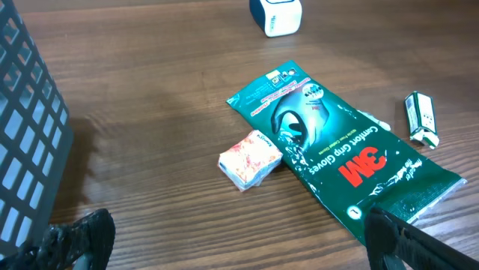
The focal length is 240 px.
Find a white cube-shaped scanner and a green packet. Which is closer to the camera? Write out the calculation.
White cube-shaped scanner: pixel (277, 14), depth ≈ 50.5 cm
Green packet: pixel (361, 171), depth ≈ 29.2 cm
Compare the depths: 29.2 < 50.5
Closer: green packet
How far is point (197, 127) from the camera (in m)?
0.38
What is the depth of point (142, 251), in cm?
26.6
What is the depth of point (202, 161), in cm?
33.9
